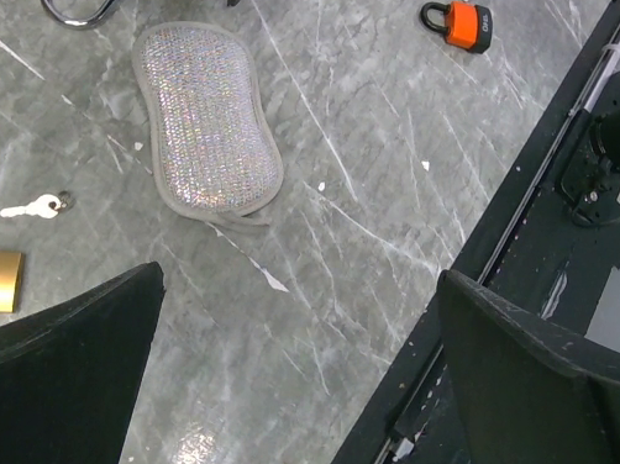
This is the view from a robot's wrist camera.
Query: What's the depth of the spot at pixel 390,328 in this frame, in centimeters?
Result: 39.1 cm
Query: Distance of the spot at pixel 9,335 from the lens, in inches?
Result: 3.6 in
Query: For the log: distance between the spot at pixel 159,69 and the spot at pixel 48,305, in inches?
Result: 7.1 in
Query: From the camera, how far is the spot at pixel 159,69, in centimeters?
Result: 35.0 cm
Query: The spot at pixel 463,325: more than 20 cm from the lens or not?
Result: Nope
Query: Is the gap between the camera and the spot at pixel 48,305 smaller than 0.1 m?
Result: Nope
